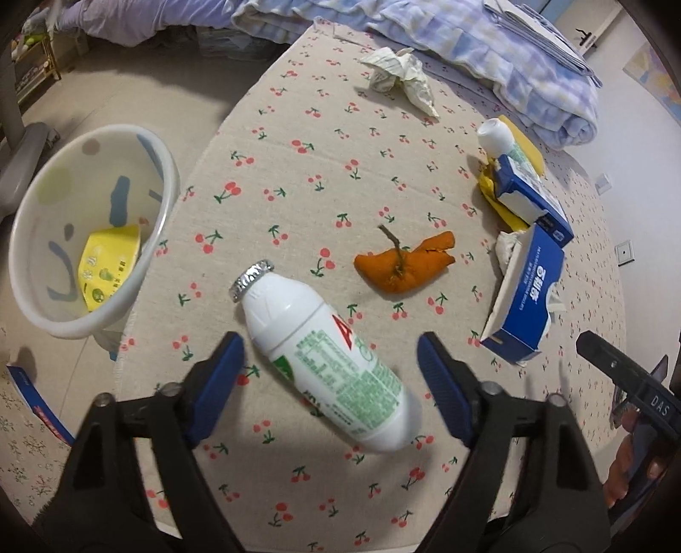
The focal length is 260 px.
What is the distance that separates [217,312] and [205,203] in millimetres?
69

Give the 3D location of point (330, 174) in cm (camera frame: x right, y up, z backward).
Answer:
(0.0, 6.7, -17.8)

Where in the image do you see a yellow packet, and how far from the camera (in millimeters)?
[111, 268], 218 millimeters

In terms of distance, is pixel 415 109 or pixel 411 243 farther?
pixel 415 109

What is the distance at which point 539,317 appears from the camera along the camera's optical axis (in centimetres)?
15.1

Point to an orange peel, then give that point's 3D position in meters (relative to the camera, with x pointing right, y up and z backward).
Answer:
(404, 266), at (0.044, 0.001, -0.150)

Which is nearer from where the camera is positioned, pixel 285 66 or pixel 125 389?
pixel 125 389

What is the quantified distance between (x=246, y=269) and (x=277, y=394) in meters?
0.07

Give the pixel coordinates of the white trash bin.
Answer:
(92, 230)

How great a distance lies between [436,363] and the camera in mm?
92

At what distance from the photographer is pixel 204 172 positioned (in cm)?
15.5

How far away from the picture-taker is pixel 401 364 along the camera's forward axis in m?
0.15

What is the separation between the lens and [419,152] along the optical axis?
0.21 m

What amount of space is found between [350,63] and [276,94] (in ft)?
0.41

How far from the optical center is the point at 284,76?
206 millimetres

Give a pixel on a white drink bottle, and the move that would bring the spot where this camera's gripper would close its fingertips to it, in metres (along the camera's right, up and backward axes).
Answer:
[324, 357], offset (-0.002, -0.003, 0.025)

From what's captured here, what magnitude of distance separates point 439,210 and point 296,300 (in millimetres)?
145

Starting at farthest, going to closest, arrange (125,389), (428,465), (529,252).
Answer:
(529,252), (428,465), (125,389)

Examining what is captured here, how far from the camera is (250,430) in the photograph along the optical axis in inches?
4.52

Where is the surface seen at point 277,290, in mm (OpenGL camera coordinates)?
(-23, -10, -112)

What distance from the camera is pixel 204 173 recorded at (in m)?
0.15
